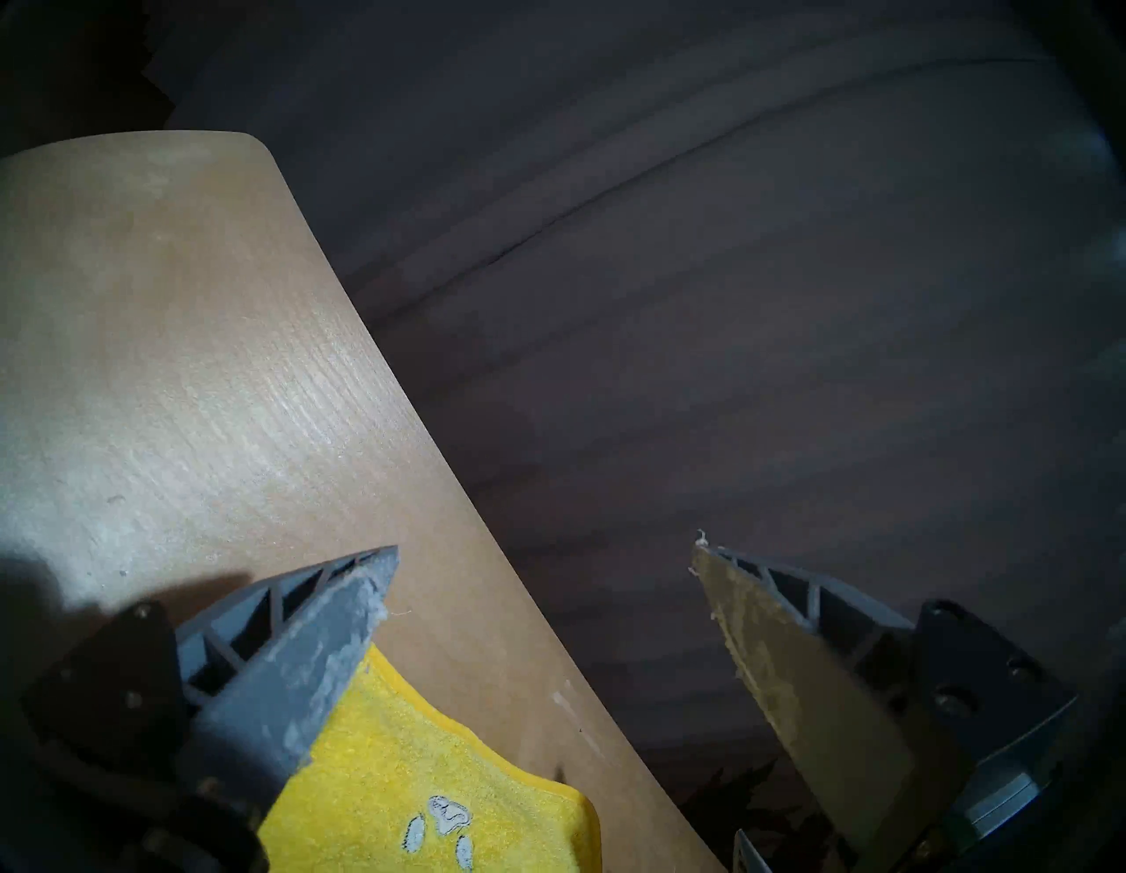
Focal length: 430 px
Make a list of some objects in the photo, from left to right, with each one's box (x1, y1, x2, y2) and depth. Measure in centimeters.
dark curtain: [149, 0, 1126, 800], 67.4 cm
yellow cloth: [260, 646, 601, 873], 18.2 cm

